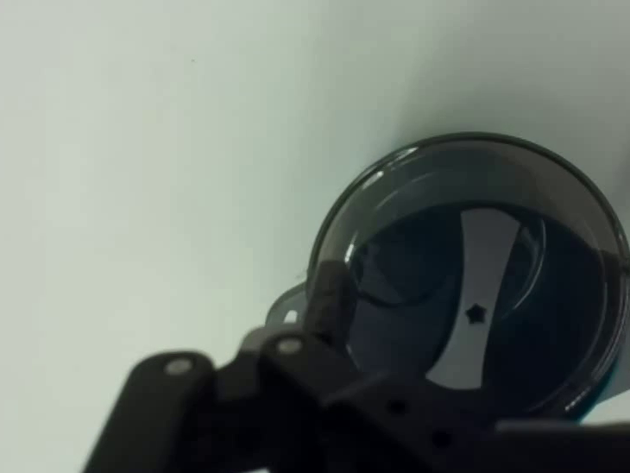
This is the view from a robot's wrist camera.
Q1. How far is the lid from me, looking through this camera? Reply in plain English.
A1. Looking through the camera, the lid is about 20.5 cm away.

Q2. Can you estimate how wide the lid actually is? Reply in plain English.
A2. The width of the lid is 10.9 cm.

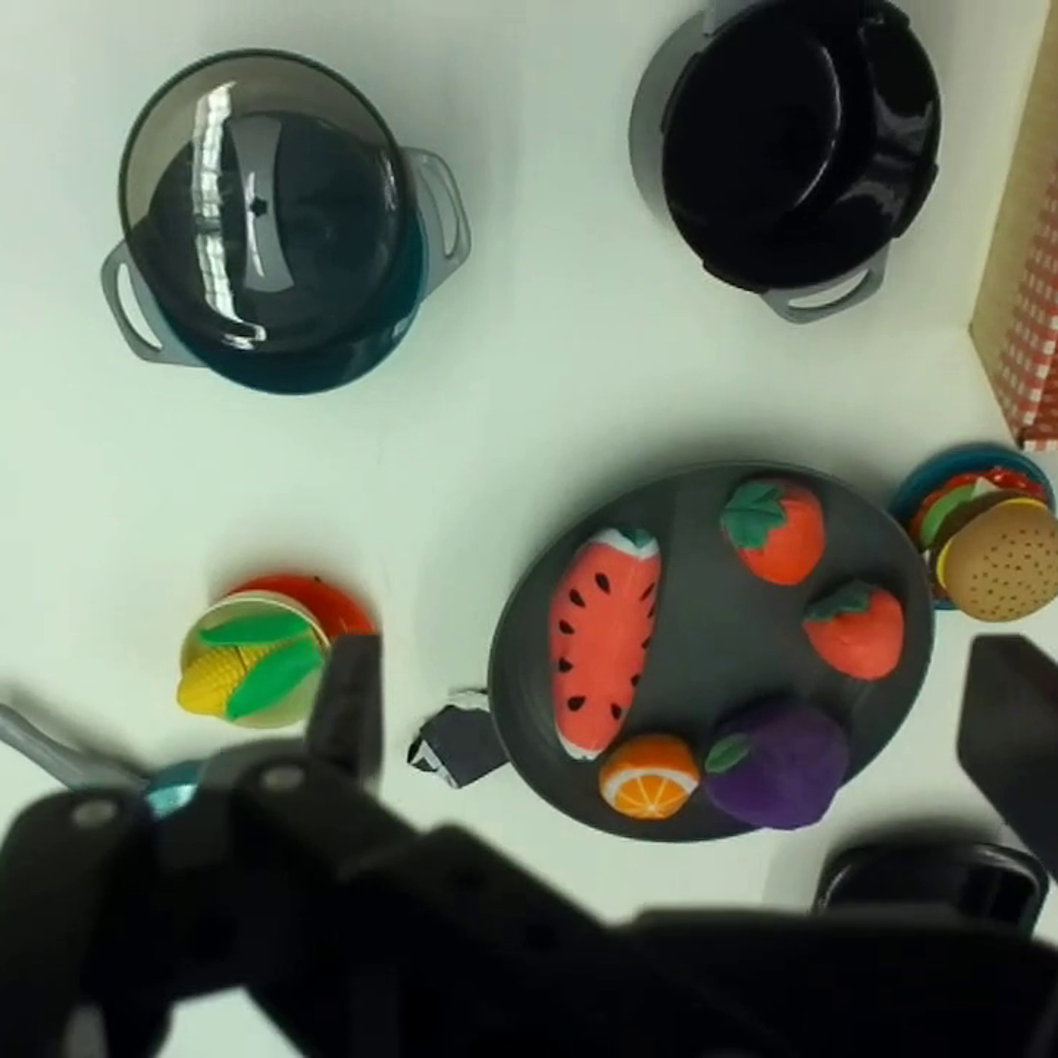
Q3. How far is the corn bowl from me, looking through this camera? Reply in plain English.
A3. Looking through the camera, the corn bowl is about 55.3 cm away.

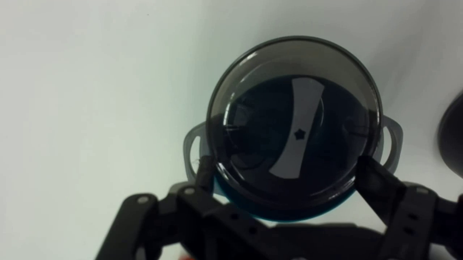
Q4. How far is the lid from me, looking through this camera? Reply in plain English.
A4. Looking through the camera, the lid is about 15.6 cm away.

